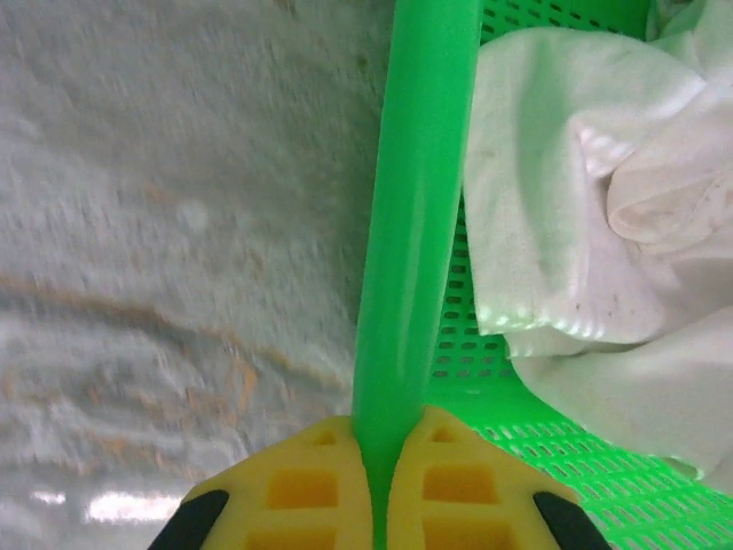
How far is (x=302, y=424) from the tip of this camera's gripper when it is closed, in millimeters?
96

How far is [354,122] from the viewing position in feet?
0.57

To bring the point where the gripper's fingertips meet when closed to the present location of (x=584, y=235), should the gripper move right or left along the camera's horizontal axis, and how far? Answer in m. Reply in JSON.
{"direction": "right", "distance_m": 0.075}

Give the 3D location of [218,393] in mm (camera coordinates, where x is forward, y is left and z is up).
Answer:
(167, 57, -44)

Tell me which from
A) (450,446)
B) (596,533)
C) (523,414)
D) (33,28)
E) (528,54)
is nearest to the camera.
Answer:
(596,533)

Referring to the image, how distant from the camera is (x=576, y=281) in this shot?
163 millimetres

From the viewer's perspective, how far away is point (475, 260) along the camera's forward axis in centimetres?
16.9

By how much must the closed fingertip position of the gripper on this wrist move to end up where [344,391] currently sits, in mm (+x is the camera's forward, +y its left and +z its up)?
(93, 13, -13)

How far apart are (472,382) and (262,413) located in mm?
90

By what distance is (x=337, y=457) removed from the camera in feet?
0.24

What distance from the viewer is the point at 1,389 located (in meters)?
0.14

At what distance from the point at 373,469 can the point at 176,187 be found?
4.72 inches

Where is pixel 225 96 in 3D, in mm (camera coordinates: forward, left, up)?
(154, 51, 62)

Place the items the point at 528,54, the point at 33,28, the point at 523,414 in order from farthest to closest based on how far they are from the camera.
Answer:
the point at 523,414 → the point at 528,54 → the point at 33,28

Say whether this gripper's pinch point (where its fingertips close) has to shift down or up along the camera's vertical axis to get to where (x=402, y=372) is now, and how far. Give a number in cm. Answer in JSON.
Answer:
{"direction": "up", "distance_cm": 1.9}

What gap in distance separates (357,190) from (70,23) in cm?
10.5

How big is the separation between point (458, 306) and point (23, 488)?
0.547 feet

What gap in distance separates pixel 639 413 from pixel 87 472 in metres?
0.21

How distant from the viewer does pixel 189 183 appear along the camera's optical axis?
15.4cm

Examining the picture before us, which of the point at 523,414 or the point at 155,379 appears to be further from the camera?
the point at 523,414

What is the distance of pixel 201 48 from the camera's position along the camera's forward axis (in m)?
0.15

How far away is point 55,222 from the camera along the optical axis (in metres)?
0.14

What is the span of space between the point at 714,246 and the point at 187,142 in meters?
0.22

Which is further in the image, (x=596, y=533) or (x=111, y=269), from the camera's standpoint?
(x=111, y=269)

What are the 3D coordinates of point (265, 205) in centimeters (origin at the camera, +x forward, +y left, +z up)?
(16.4, 3.9, 2.6)

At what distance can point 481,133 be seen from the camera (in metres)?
0.17

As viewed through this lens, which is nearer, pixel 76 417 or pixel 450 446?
pixel 450 446
